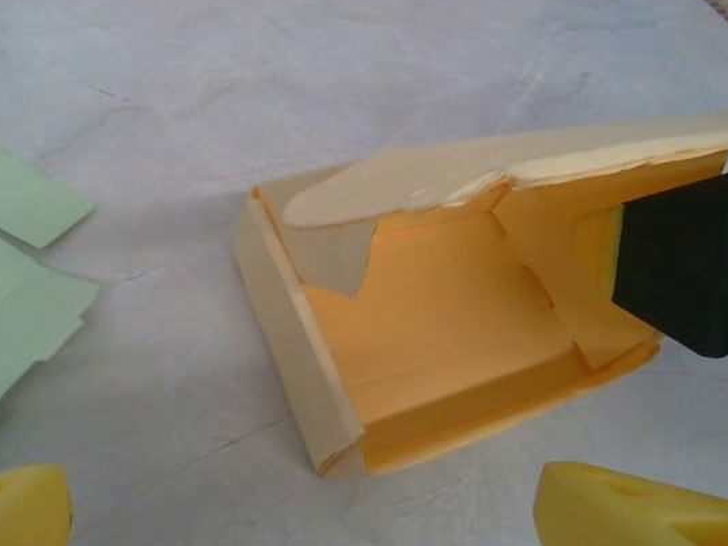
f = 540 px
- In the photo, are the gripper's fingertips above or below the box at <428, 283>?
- Below.
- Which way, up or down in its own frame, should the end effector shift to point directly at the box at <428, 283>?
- Down.
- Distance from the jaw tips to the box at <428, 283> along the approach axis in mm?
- Approx. 162 millimeters.
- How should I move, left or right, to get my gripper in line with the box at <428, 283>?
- Right.
